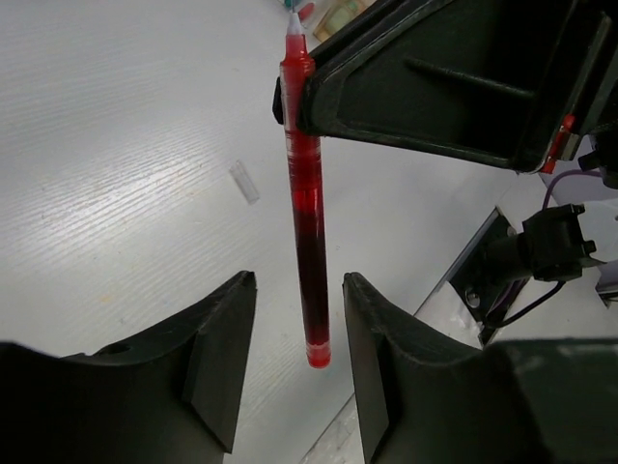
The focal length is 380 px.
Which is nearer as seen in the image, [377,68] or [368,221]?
[377,68]

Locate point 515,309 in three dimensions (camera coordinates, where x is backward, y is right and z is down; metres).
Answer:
(-0.568, 0.308, 0.109)

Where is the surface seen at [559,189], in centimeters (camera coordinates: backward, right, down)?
(-72.8, 48.2, -9.3)

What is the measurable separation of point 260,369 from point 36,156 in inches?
9.80

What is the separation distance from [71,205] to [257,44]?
279 millimetres

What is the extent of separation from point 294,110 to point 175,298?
0.831 feet

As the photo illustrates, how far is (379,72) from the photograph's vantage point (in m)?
0.103

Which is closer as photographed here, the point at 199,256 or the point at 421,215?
the point at 199,256

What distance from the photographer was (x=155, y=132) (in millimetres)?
343

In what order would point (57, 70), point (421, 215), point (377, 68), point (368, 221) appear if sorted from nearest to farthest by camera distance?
point (377, 68), point (57, 70), point (368, 221), point (421, 215)

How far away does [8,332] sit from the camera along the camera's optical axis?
0.818 feet

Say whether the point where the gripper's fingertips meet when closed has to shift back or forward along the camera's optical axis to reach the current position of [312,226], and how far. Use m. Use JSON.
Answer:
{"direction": "back", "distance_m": 0.035}

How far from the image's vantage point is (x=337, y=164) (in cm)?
45.5

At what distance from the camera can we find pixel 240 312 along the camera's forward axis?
4.59 inches

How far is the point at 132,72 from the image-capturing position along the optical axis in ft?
1.140

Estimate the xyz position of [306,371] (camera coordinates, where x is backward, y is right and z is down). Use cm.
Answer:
(-35.8, -0.5, 12.7)

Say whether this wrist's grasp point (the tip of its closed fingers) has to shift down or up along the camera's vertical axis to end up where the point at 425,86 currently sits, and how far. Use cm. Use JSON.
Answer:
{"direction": "up", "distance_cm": 6.1}

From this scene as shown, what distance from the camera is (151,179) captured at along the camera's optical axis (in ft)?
1.081

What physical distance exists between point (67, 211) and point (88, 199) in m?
0.018

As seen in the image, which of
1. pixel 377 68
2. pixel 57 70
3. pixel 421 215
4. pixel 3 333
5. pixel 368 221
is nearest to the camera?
pixel 377 68

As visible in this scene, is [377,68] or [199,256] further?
[199,256]

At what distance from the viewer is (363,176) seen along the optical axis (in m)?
0.475

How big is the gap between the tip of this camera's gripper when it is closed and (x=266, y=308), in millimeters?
214

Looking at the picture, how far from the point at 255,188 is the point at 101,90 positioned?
160 millimetres

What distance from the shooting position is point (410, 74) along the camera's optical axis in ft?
0.354

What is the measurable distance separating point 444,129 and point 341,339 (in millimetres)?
302

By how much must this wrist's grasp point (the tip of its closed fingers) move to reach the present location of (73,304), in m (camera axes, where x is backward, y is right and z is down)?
(-0.124, -0.168, 0.033)
